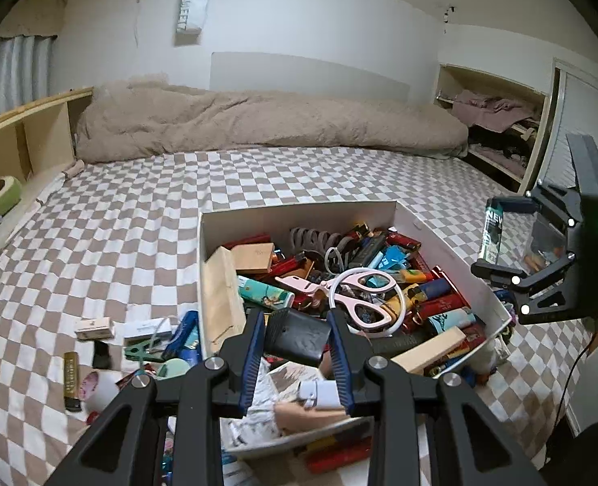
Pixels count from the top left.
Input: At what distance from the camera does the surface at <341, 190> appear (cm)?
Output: 65.4 centimeters.
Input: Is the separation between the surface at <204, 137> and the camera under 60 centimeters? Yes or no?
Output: No.
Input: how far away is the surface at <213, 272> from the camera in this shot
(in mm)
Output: 258 millimeters.
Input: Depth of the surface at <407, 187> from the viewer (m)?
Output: 0.750 meters.
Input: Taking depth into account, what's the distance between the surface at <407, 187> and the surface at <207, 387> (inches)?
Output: 32.3 inches.
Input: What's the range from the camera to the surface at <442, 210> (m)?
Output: 0.652 meters.
